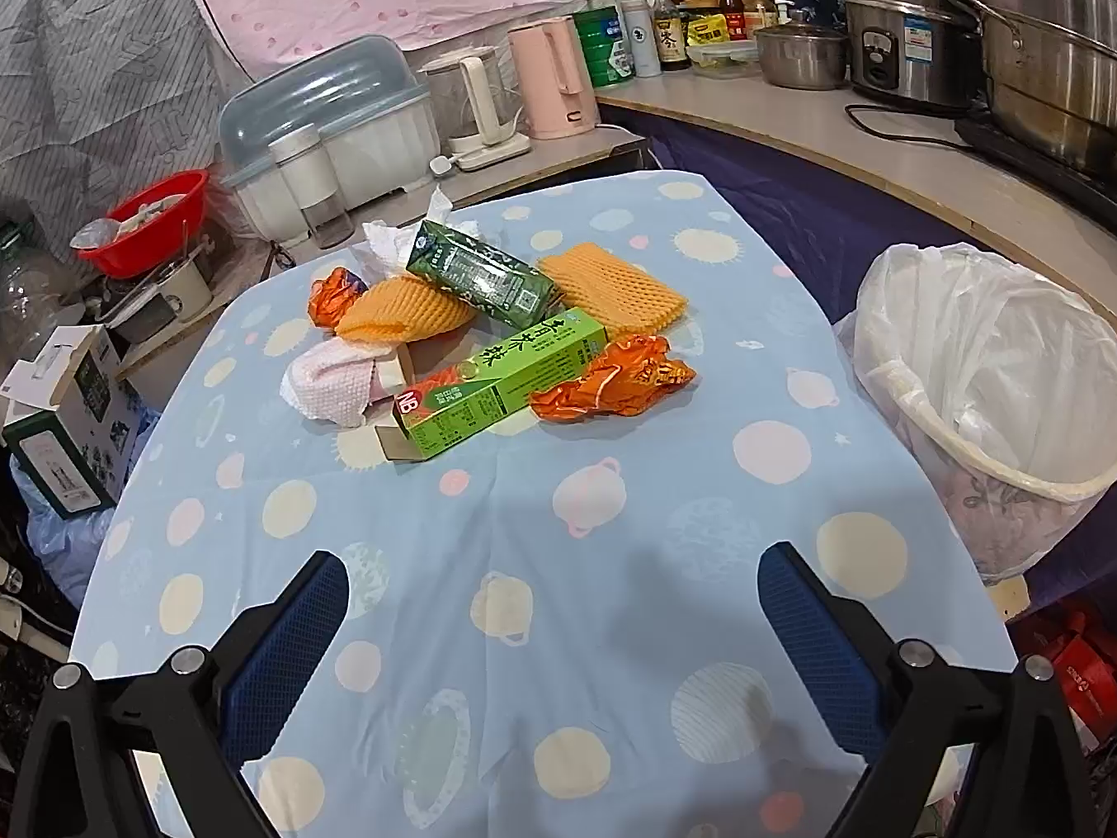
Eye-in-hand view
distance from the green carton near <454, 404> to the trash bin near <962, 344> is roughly 44 cm
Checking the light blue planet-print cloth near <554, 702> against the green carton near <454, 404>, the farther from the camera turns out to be the green carton.
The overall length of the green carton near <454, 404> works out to 17 cm.
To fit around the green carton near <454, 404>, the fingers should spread 5 cm.
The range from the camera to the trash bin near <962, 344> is 35 cm.
